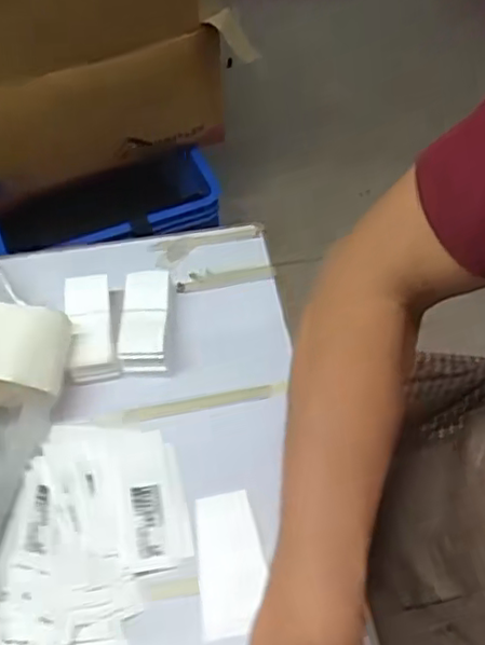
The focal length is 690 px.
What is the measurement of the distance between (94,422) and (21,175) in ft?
2.667

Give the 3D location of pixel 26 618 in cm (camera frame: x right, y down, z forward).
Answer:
(-11.3, 15.6, 36.1)

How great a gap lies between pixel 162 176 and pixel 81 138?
20.0 cm

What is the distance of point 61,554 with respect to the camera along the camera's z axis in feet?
1.266

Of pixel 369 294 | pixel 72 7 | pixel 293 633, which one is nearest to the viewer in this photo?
pixel 293 633

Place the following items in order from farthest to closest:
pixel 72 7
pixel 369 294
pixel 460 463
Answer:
pixel 72 7
pixel 460 463
pixel 369 294

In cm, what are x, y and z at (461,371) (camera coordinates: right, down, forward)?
(16.6, 3.7, 52.0)

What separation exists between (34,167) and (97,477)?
2.789 feet

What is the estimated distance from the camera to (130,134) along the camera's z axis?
1.193 m

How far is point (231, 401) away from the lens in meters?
0.465

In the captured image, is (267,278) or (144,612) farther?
(267,278)

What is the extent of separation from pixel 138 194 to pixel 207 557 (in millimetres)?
996

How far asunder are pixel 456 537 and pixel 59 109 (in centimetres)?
87.7

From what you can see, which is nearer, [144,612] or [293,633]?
[293,633]

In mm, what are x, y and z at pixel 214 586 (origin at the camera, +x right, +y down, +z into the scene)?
(-16, 152, 398)

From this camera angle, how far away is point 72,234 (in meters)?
1.211

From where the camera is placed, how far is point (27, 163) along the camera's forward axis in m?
1.134

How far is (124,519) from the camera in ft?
1.337

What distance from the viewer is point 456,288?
357 mm

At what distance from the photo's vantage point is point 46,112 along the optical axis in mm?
1049

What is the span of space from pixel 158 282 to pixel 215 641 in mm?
240

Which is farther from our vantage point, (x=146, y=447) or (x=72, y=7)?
(x=72, y=7)

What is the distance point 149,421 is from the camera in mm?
458
